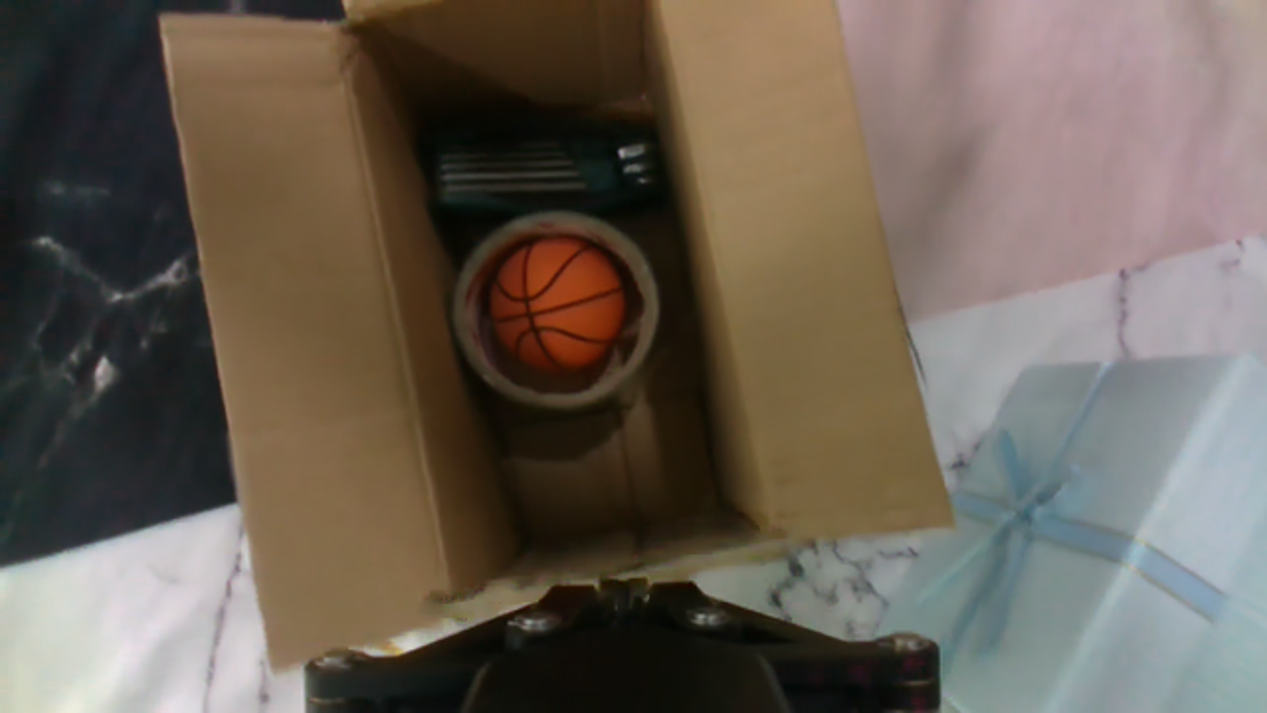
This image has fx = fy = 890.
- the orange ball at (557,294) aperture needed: 5.9 cm
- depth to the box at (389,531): 28.1 cm
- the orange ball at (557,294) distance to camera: 38.1 cm
